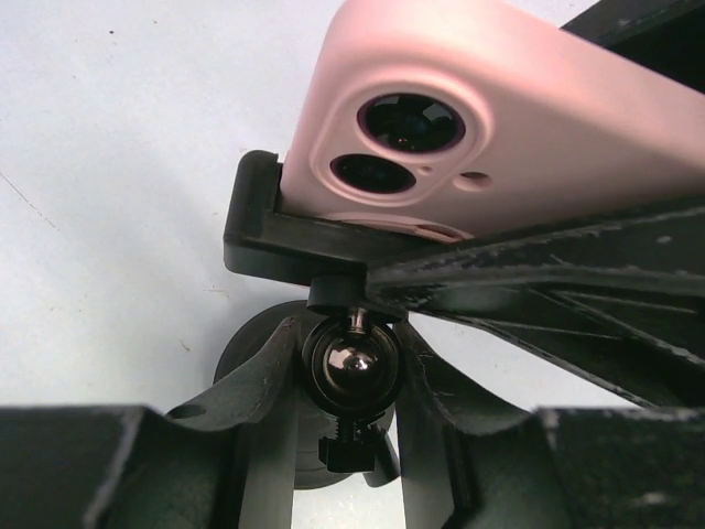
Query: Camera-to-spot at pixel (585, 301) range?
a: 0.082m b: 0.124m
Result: a
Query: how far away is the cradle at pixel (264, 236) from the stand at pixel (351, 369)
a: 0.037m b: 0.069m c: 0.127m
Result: a
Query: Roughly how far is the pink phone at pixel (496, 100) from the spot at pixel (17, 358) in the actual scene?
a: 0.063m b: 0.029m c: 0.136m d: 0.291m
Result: d
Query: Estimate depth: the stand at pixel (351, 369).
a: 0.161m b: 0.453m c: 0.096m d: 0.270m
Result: c
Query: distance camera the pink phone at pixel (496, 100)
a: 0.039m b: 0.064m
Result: b
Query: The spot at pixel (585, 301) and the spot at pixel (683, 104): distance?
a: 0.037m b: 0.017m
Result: a
